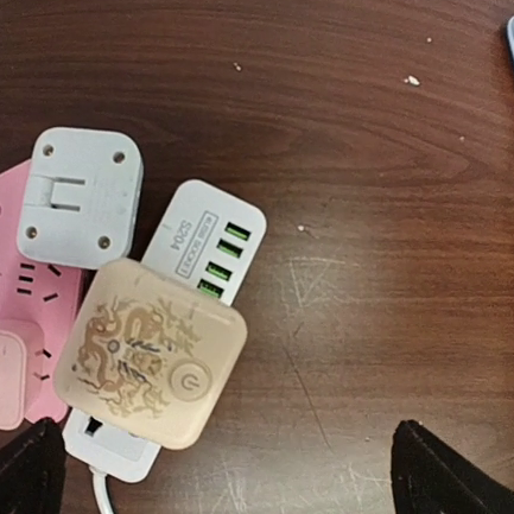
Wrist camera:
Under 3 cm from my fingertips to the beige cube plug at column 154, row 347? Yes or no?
no
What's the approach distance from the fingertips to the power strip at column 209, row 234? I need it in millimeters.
The power strip at column 209, row 234: 117 mm.
